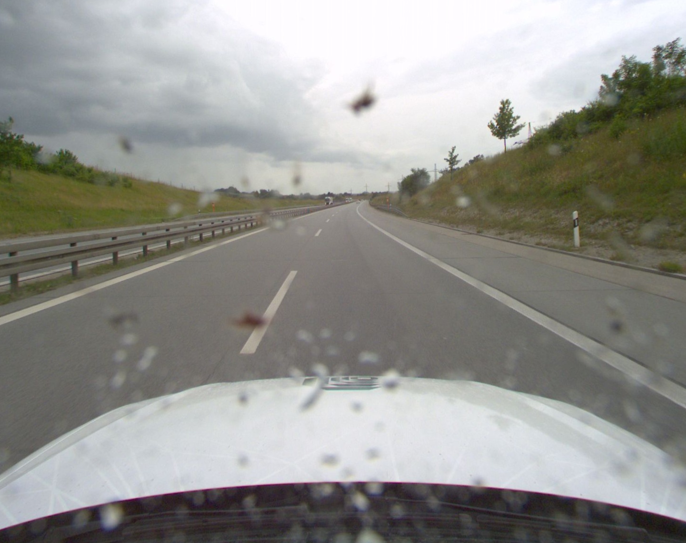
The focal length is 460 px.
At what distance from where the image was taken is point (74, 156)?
57.8m

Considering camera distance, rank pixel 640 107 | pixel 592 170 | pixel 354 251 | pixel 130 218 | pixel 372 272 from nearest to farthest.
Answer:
pixel 372 272 → pixel 354 251 → pixel 592 170 → pixel 640 107 → pixel 130 218

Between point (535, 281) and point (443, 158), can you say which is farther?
point (443, 158)

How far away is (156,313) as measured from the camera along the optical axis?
6.69 m

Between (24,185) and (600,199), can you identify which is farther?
(24,185)

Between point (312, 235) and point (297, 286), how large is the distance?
45.7ft

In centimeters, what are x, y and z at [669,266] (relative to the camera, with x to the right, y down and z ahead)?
(662, -15, 960)

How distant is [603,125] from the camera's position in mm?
30212

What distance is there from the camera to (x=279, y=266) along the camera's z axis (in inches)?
454

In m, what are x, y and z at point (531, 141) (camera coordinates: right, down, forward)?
(17.13, -11.65, 40.96)

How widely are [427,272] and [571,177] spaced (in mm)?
16258

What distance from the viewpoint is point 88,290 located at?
851 cm

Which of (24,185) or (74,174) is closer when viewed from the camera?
(24,185)

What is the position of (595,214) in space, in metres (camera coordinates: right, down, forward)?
(9.06, -2.08, 16.65)

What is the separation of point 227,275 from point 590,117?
32003 mm

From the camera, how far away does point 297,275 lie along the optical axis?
10.2 meters

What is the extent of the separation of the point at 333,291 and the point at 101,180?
61941 millimetres

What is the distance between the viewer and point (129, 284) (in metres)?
9.23

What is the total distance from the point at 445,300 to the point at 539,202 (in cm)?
1788

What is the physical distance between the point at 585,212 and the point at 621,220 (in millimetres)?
2820

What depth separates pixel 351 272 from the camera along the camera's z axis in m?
10.5

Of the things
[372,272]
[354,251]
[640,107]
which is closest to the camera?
[372,272]

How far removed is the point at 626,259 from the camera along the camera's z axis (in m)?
11.3
